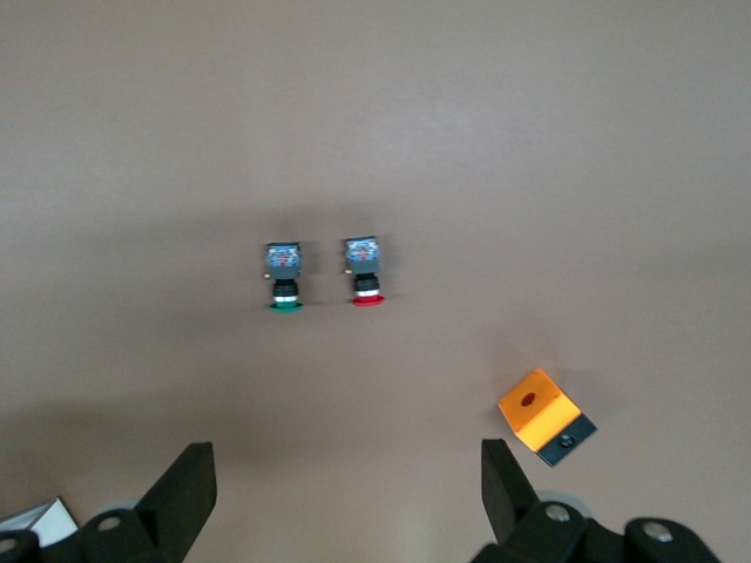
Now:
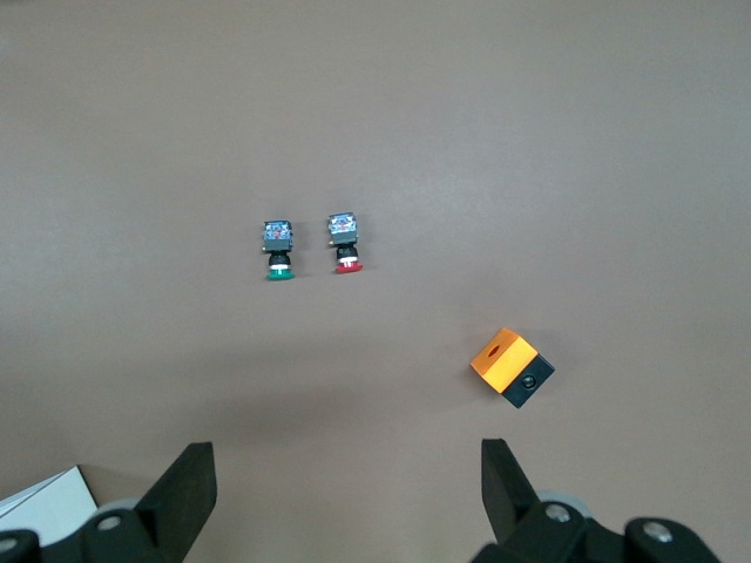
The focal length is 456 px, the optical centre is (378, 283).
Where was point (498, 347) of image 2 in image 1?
[533, 396]
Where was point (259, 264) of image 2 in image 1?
[262, 292]
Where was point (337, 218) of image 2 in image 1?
[356, 244]
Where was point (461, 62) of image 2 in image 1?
[519, 48]
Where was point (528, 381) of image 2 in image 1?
[566, 440]
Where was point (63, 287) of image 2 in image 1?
[27, 310]
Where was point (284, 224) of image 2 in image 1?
[292, 248]
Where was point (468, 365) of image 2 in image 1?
[496, 405]
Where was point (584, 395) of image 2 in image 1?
[616, 437]
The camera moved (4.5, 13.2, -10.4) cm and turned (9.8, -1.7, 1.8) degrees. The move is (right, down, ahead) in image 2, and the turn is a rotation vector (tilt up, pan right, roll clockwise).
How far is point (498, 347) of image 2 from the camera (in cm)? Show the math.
Same point in image 1: (533, 396)
Lens distortion: small
Without the rotation = (533, 396) rotated by (-9.8, 1.7, -1.8) degrees = (563, 479)
Parallax in y = 479 - 347 = 132 px
Pixels from centre = 479 - 283 = 196 px
Depth = (focal length * move down - pixels from centre * move ahead) / parallax = (456 * 13.2 - 196 * (-10.4)) / 132 = (6019.2 - (-2038.4)) / 132 = 8057.6 / 132 = 61.0 cm
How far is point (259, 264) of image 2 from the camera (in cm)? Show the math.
Same point in image 1: (262, 292)
Lens distortion: small
Without the rotation = (262, 292) rotated by (-9.8, 1.7, -1.8) degrees = (276, 374)
Parallax in y = 374 - 264 = 110 px
Pixels from centre = 374 - 283 = 91 px
Depth = (focal length * move down - pixels from centre * move ahead) / parallax = (456 * 13.2 - 91 * (-10.4)) / 110 = (6019.2 - (-946.4)) / 110 = 6965.6 / 110 = 63.3 cm
